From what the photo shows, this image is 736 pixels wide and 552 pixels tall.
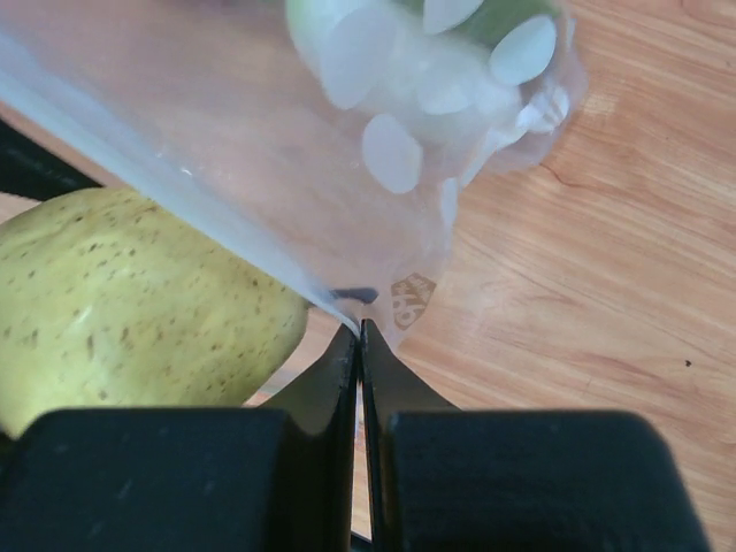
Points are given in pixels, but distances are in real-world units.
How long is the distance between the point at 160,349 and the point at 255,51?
0.23 m

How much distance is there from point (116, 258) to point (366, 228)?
177 millimetres

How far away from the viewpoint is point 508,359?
261mm

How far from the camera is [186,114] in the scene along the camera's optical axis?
11.05 inches

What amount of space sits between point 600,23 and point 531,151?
0.256ft

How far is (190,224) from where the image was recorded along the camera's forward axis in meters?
0.11

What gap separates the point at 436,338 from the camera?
0.27 m

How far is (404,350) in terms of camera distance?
10.59 inches

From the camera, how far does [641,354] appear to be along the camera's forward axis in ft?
0.82

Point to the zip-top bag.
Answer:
(380,125)

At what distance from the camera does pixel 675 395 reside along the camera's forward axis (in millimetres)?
251

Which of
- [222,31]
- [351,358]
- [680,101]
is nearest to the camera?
[351,358]

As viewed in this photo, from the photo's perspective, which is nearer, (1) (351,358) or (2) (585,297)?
(1) (351,358)

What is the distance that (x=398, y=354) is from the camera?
0.27m

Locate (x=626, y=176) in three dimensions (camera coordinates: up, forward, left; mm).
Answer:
(55, 247, -147)

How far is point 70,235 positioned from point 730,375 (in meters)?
0.32

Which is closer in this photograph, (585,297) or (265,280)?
(265,280)

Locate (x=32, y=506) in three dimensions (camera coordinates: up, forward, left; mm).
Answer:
(-16, 29, 22)
